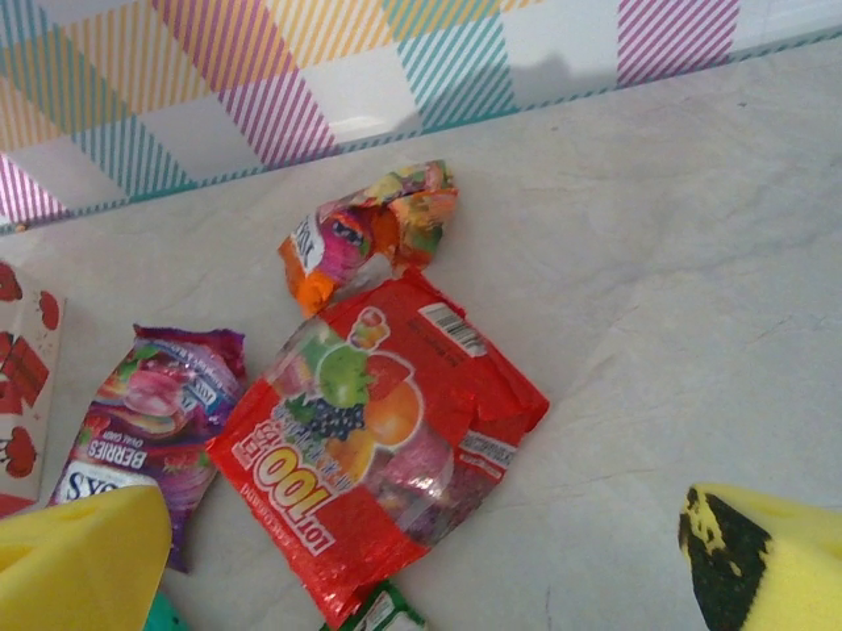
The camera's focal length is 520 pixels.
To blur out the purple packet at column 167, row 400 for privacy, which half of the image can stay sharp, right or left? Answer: right
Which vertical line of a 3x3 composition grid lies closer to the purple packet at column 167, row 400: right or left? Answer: left
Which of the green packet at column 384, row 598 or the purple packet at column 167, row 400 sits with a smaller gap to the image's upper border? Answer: the purple packet
